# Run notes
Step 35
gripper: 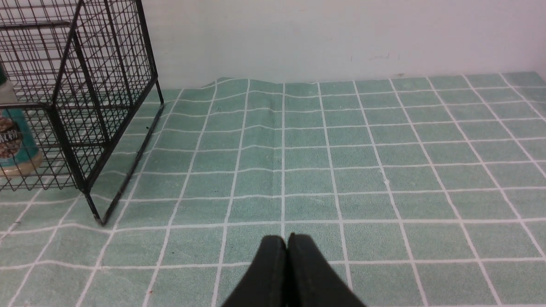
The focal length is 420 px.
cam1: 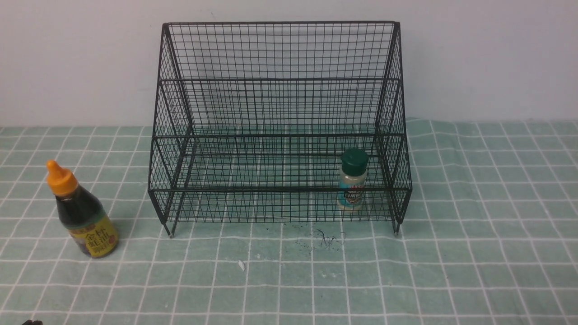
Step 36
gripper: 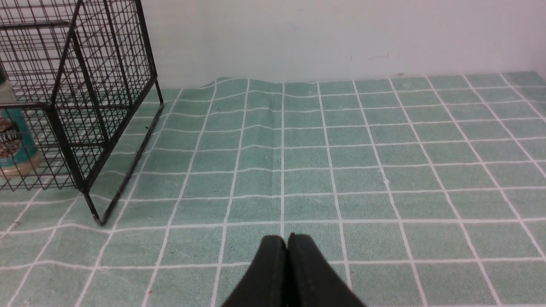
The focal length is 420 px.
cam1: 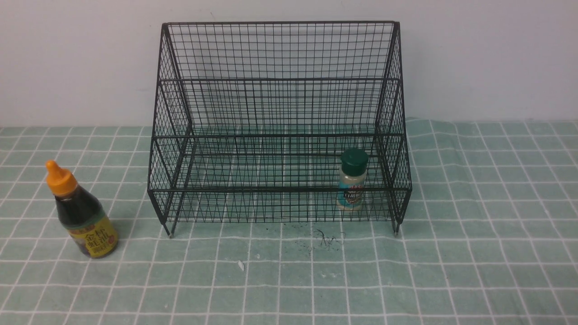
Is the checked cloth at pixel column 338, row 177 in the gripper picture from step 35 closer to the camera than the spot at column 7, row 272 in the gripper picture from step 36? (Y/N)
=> N
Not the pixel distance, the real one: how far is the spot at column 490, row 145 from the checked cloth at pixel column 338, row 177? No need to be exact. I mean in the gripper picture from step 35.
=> roughly 0.17 m
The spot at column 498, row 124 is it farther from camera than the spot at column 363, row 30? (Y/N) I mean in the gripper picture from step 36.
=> N
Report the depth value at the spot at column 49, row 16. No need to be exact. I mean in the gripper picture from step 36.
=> roughly 0.53 m
